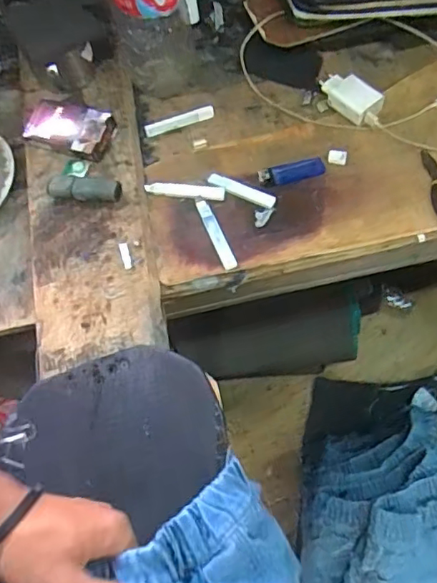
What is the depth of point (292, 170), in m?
0.658
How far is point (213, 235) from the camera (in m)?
0.608
